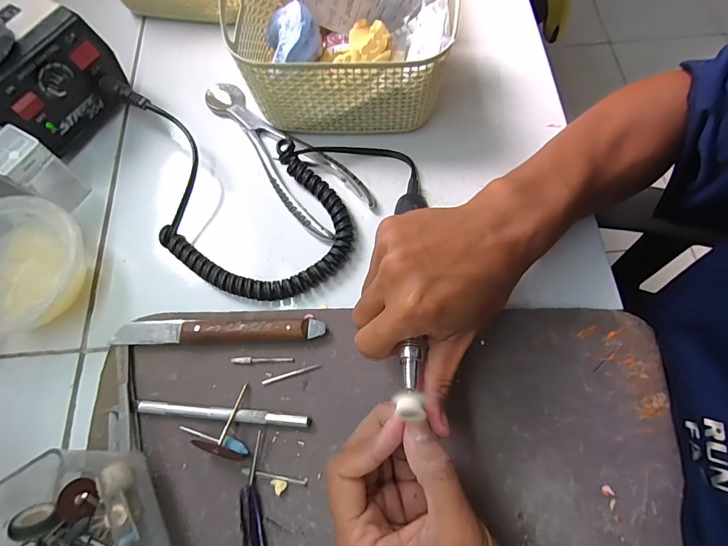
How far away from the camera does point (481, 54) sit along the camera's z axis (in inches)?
15.10

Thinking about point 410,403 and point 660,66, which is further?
point 660,66

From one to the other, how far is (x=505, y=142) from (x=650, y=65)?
61.13 inches

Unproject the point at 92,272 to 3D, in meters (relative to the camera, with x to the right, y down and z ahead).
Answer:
(-0.215, 0.000, 0.318)

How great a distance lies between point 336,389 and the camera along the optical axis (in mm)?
277

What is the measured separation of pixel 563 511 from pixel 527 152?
0.884 ft

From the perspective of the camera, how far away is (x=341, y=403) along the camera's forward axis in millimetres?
273

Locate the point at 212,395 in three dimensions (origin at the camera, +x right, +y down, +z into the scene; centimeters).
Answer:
(-10.5, 8.5, 27.8)

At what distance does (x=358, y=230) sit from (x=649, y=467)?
9.90 inches

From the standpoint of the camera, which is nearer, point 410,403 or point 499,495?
point 410,403

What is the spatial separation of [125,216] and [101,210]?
0.081 ft

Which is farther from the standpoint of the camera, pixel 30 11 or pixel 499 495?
pixel 30 11

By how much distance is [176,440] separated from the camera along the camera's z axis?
0.882ft

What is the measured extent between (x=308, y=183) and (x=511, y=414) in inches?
9.05

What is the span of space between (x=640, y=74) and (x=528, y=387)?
1.684 metres

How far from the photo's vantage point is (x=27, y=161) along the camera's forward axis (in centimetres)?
29.1

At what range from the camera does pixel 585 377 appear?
27.5cm

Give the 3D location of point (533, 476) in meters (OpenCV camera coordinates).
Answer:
(0.107, 0.128, 0.252)

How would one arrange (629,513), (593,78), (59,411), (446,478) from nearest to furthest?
(446,478) → (629,513) → (59,411) → (593,78)

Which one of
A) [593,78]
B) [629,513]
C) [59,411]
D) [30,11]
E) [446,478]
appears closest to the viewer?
[446,478]

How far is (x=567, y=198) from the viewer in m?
0.256

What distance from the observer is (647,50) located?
1397 mm

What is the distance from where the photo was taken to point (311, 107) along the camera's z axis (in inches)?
12.49
